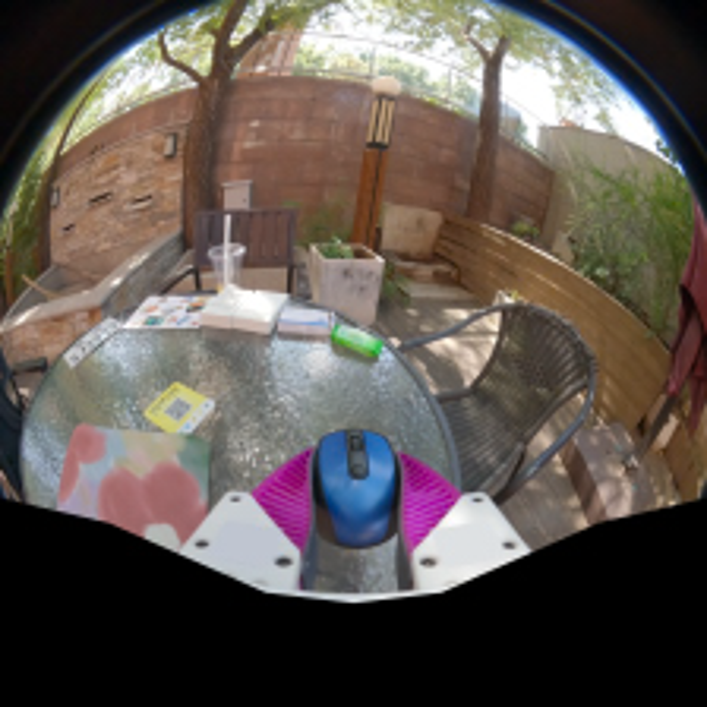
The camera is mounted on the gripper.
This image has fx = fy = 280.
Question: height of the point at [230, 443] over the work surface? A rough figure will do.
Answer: The point at [230, 443] is 0 cm above the work surface.

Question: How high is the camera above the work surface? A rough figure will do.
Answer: The camera is 28 cm above the work surface.

